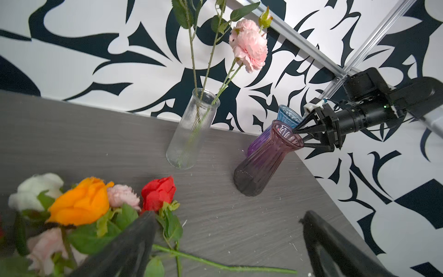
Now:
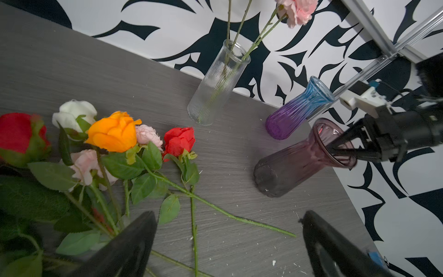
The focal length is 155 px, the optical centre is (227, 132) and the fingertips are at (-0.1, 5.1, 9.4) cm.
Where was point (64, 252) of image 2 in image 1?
out of view
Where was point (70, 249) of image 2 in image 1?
out of view
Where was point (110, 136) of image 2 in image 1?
[76, 209]
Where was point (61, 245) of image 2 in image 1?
out of view
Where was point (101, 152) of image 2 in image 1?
[67, 228]
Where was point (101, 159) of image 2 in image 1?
[67, 237]
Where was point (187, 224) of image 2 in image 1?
out of view
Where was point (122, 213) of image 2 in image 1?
out of view
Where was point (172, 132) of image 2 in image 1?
[149, 186]
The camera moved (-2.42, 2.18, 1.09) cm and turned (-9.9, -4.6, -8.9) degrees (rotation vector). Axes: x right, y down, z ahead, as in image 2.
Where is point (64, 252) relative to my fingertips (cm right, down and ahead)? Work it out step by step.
In image 1: out of view, so can't triangulate
Depth by eye ~ 19.1 cm
Right of the camera ~ -20.1 cm
Down from the camera ~ 13.8 cm
From the fingertips = (right, down, depth) - fingertips = (-20.1, 13.8, 19.1) - (-0.1, 5.1, 9.4) = (-20.0, 8.7, 9.7) cm
Between the fingers? no
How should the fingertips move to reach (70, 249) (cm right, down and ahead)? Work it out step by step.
In image 1: out of view, so can't triangulate
Depth by eye ~ 19.4 cm
Right of the camera ~ -19.6 cm
Down from the camera ~ 13.7 cm
From the fingertips = (right, down, depth) - fingertips = (-19.6, 13.7, 19.4) - (-0.1, 5.1, 9.4) = (-19.5, 8.6, 10.0) cm
Between the fingers? no
